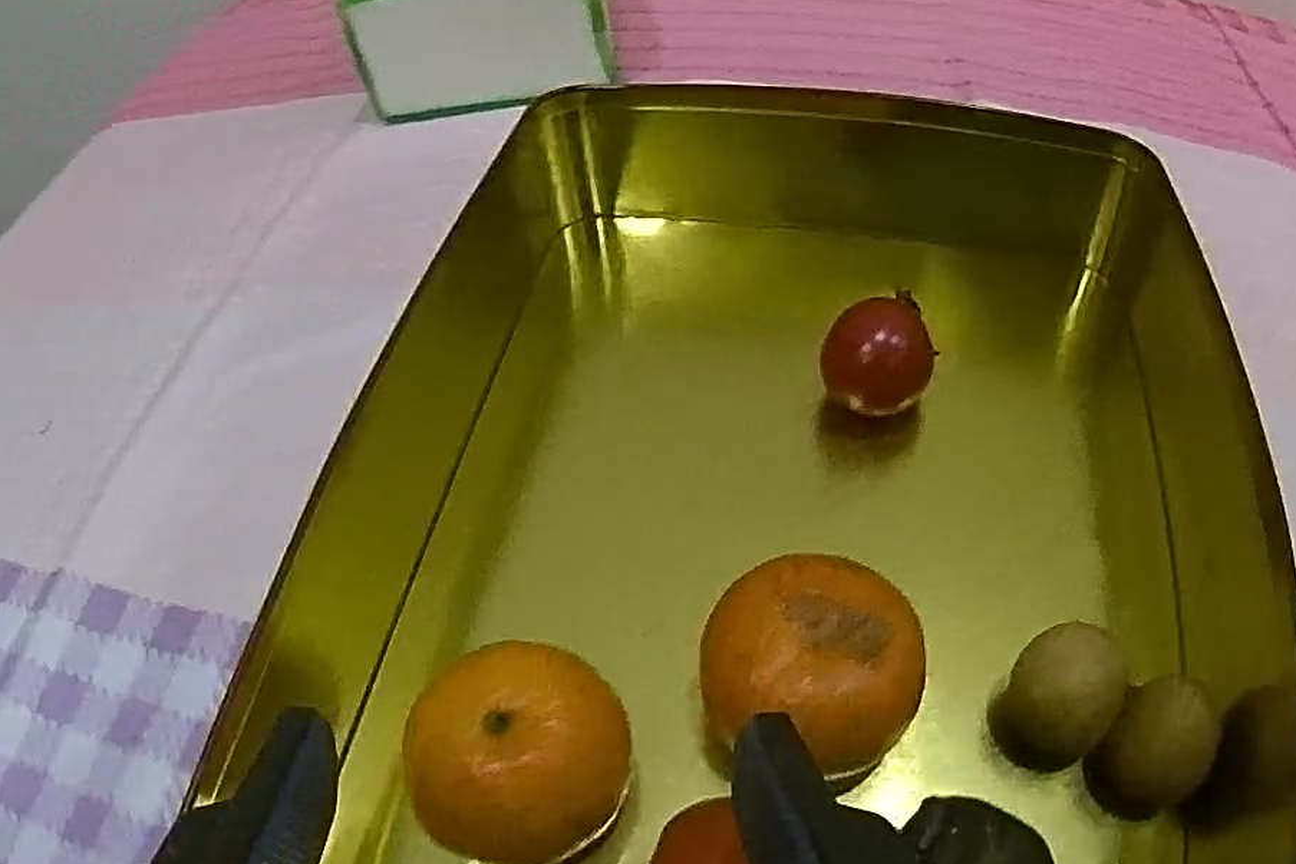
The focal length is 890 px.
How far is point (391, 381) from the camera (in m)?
0.178
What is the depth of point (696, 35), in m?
0.343
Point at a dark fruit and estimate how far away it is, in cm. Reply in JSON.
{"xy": [986, 854], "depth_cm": 12.3}
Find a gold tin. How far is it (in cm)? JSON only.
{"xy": [1245, 445], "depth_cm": 13.0}
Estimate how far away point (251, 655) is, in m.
0.142
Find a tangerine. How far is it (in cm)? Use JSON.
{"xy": [515, 754], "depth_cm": 14.1}
